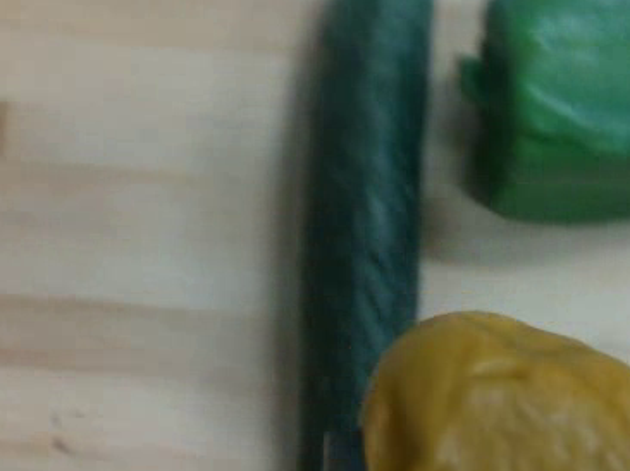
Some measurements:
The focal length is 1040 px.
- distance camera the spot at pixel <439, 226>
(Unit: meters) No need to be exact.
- 0.34 meters
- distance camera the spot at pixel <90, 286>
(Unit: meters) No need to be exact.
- 0.34 meters
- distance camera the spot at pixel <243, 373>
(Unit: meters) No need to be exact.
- 0.33 meters
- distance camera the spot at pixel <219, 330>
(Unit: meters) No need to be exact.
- 0.33 meters
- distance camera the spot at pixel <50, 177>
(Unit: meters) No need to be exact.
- 0.35 meters
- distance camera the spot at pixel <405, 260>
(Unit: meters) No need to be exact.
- 0.30 meters
